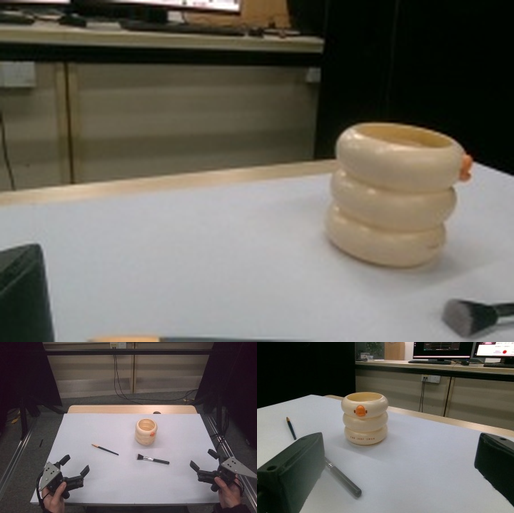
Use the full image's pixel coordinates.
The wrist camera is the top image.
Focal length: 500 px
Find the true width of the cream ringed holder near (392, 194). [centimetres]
9.9
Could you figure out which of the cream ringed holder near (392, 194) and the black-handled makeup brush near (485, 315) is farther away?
cream ringed holder
